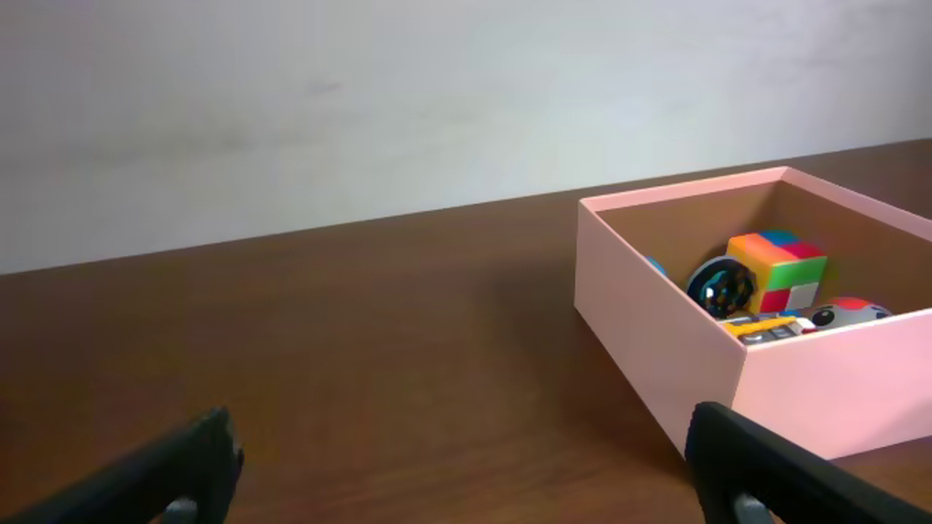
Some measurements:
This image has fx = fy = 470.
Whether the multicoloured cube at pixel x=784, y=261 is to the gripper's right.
Yes.

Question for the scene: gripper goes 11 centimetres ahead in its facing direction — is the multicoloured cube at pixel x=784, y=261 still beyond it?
Yes.

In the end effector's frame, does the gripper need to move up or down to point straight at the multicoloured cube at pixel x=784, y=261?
Down.

